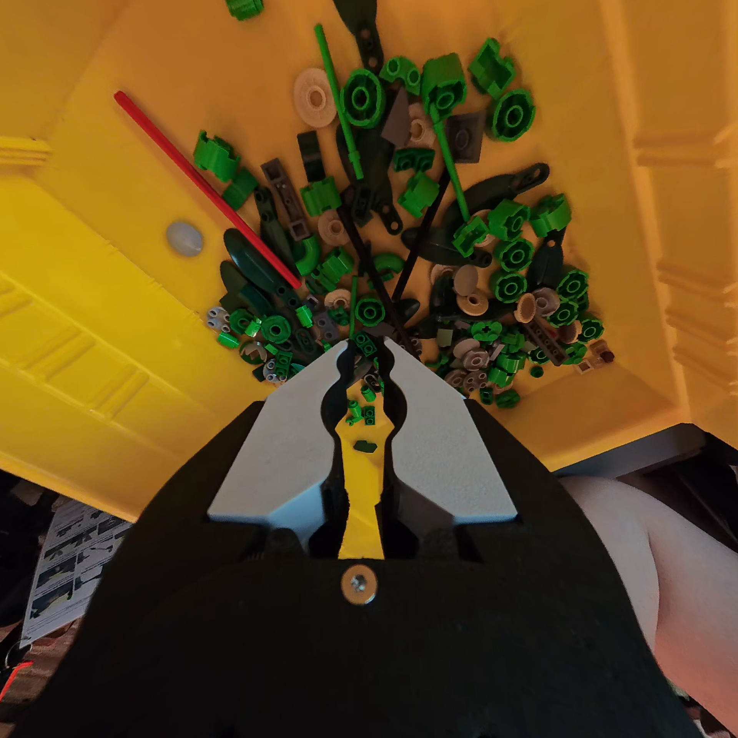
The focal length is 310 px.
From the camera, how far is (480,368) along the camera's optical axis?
0.192 meters

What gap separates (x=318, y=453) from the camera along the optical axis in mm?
78

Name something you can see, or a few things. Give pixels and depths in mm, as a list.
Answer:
- small green plate [365, 346]: 178 mm
- yellow bin [120, 319]: 139 mm
- long red rod [207, 190]: 133 mm

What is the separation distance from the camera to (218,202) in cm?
13.5

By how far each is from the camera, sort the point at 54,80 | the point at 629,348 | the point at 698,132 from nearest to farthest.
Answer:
the point at 698,132 → the point at 54,80 → the point at 629,348

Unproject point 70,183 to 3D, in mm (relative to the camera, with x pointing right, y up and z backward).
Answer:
(-131, 81, -136)

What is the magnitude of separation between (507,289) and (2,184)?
225mm

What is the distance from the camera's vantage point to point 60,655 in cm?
276.1

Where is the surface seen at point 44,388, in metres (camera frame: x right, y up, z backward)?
(-0.113, -0.007, -0.107)

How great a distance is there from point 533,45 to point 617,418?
176 millimetres

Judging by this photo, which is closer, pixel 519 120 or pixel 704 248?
pixel 704 248

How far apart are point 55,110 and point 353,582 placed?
0.192 metres

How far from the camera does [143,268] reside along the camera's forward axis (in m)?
0.158

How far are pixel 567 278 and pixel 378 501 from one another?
19.3 centimetres

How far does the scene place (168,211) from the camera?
144mm

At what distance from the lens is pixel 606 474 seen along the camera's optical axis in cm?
27.5

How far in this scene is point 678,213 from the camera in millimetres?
95

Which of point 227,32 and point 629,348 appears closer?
point 227,32
